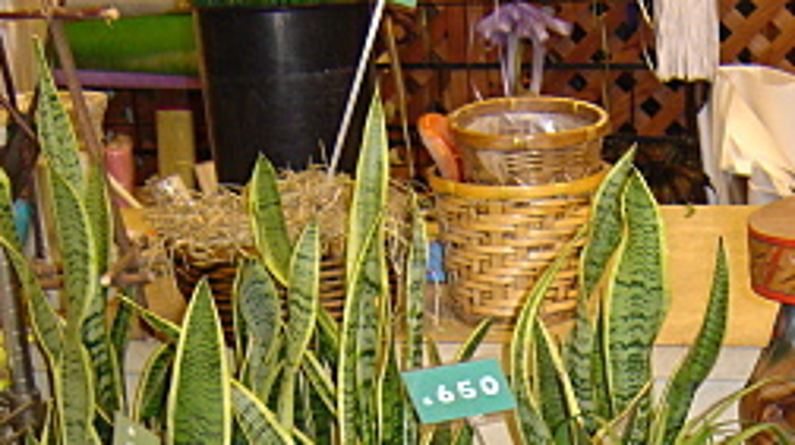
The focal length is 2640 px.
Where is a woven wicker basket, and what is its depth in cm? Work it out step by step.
Location: (509, 244)
Edge pixels: (449, 269), (604, 175)
Apparent span = √((604 − 449)² + (269 − 175)²) = 181 px
True span ≈ 20.2 cm
Depth = focal length × true span / apparent span = 2640 × 20.2 / 181 = 294.6 cm
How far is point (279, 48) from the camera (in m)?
3.171
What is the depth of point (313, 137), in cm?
324.4
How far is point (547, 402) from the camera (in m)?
2.432
